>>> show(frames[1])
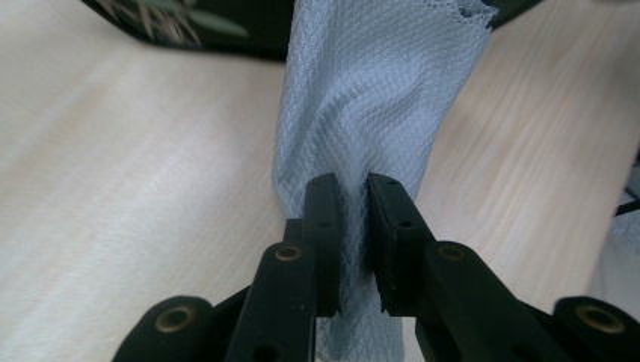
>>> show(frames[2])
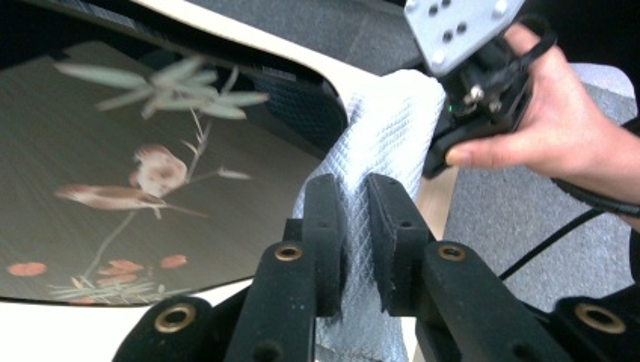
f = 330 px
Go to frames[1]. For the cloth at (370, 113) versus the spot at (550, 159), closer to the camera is the cloth at (370, 113).
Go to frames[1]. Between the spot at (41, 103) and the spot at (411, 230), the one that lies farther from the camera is the spot at (41, 103).
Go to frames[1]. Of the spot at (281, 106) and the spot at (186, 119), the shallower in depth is the spot at (281, 106).
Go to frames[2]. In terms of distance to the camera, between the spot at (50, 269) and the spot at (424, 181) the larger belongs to the spot at (424, 181).
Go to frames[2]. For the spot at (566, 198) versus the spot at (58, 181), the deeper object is the spot at (566, 198).
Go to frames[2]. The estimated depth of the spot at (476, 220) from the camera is 103.2 cm.
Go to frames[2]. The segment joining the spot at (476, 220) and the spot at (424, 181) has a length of 80.2 cm.
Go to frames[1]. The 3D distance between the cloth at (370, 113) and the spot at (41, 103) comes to 11.6 cm.
